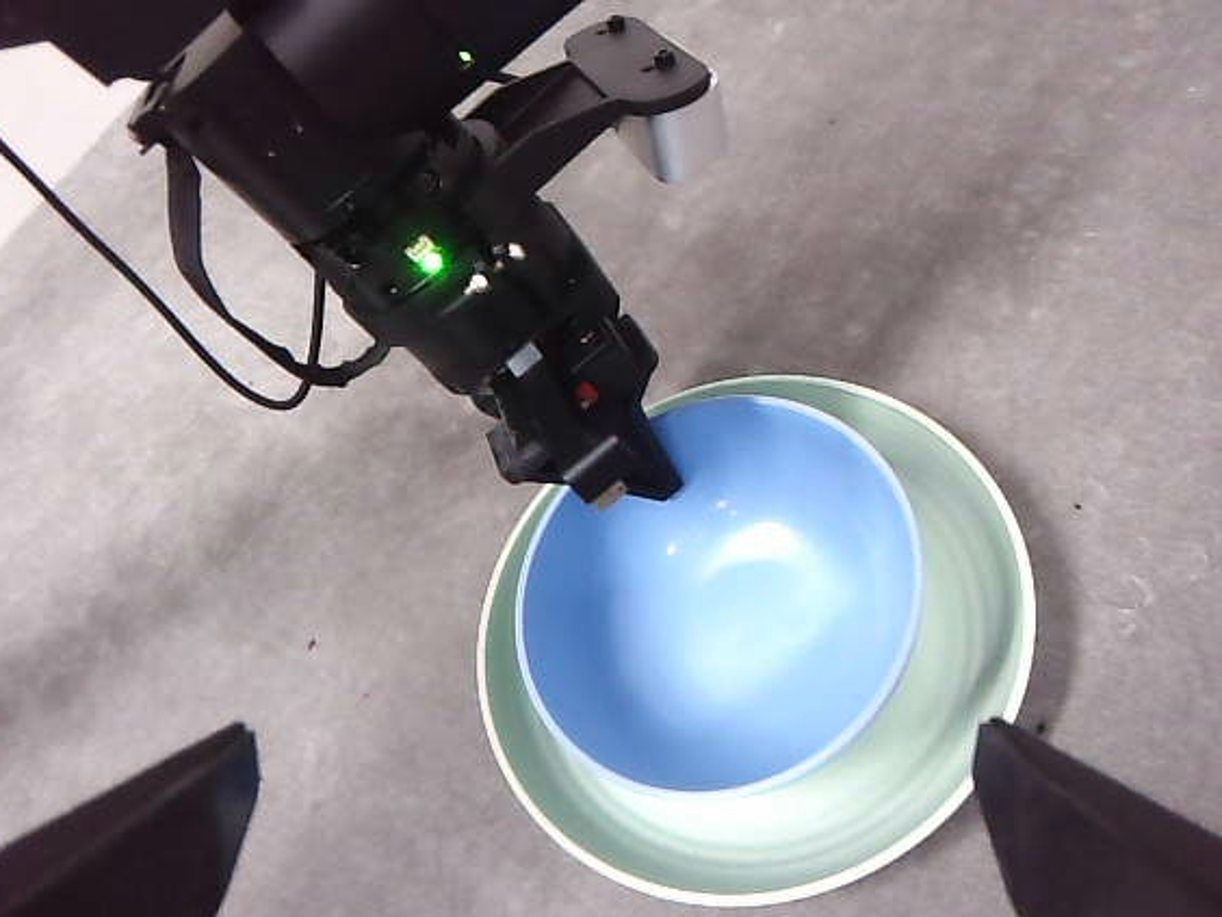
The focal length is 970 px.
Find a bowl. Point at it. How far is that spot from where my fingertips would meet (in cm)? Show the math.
Where the fingertips would meet: pixel (623, 752), depth ≈ 12.3 cm
Bowl: pixel (718, 597), depth ≈ 37.7 cm
Ahead = object depth − fingertip depth = 37.7 − 12.3 = 25.4 cm
Right of the fingertips ≈ 3.9 cm
Down from the fingertips ≈ 0.1 cm
Straight-line distance = √(ahead² + right² + down²) = √(25.4² + 3.9² + 0.1²) = 25.7 cm
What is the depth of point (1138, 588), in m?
0.33
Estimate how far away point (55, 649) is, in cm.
50.3
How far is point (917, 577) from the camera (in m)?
0.30
